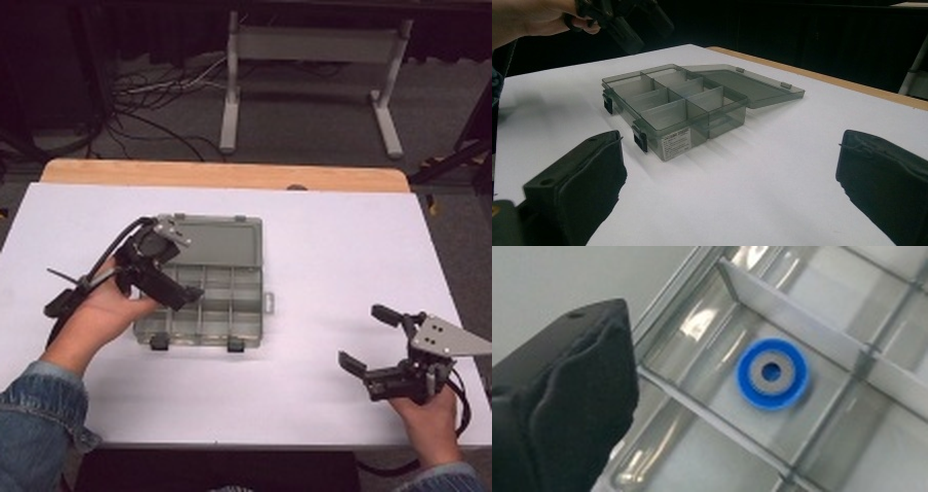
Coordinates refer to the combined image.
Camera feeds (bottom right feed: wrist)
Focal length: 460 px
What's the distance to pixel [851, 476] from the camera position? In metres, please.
0.178 metres

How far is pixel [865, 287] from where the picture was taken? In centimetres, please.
19.3 centimetres

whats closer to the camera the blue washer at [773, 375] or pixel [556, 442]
Pixel [556, 442]

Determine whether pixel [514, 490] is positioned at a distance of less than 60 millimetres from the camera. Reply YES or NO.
NO

